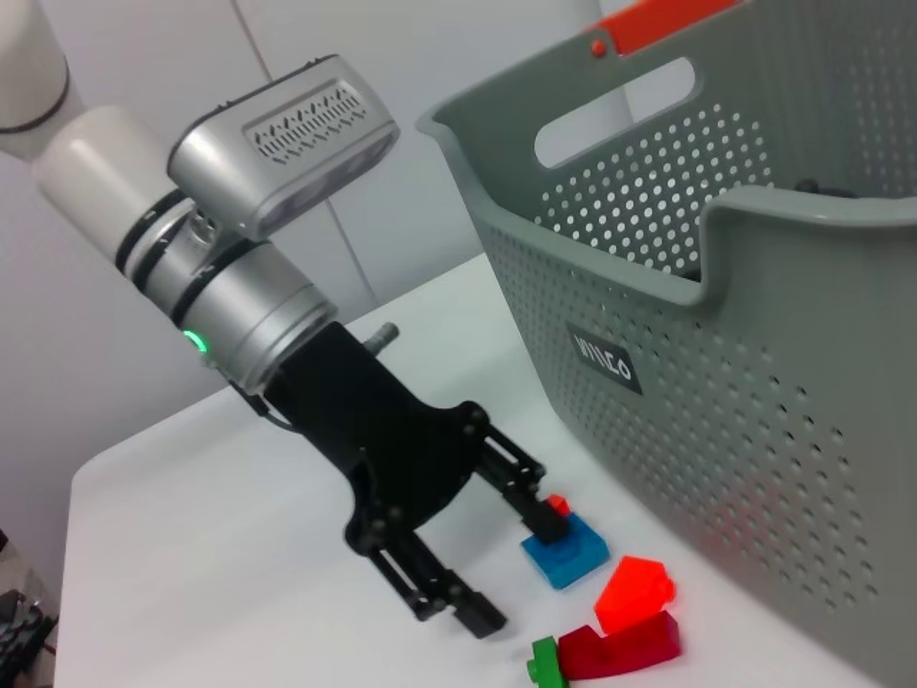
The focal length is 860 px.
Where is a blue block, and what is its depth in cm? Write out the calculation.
Position in the image: (565, 559)
Edge pixels: (538, 568), (596, 533)
Span in pixels = √((596 − 538)² + (568 − 533)²) = 68 px
Real span ≈ 3.0 cm
Distance from the camera = focal length × real span / span in pixels = 860 × 3.0 / 68 = 37.9 cm
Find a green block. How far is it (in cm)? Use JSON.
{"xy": [542, 667], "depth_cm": 33.2}
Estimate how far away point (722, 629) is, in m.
0.334
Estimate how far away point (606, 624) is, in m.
0.345
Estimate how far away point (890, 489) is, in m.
0.216
